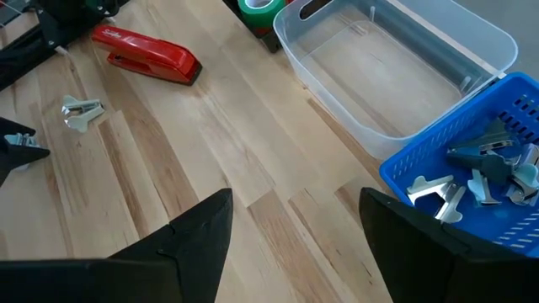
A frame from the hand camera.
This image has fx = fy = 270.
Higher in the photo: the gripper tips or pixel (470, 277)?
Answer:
the gripper tips
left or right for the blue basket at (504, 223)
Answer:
right
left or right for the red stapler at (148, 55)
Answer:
left
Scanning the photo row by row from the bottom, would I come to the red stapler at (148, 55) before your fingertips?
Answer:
no
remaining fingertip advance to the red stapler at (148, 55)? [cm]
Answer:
30.4 cm
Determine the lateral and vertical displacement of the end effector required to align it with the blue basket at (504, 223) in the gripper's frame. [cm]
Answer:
19.7 cm right and 9.1 cm down
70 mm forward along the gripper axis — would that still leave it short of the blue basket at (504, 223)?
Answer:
yes
